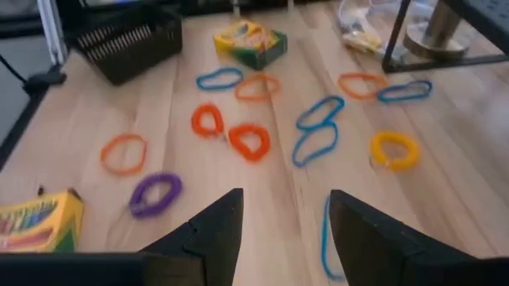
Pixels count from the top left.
* **the orange coil near 123,137 offset from gripper (L/R) (m):** 0.192 to the left
* **end effector to the orange coil near 123,137 axial (m):** 0.230
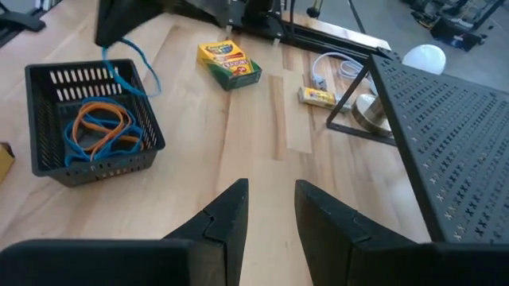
* **the yellow Crayola crayon box near 235,71 offset from gripper (L/R) (m):** 0.039 to the left
* **end effector to the yellow Crayola crayon box near 235,71 axial (m):** 0.346
